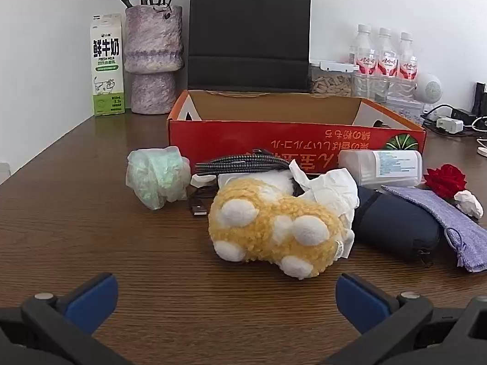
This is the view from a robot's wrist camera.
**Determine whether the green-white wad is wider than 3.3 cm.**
Yes.

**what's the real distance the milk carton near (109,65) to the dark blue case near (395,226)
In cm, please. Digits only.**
66.9

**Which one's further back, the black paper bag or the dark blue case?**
black paper bag

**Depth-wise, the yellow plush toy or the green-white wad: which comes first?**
yellow plush toy

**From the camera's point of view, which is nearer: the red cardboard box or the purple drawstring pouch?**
purple drawstring pouch

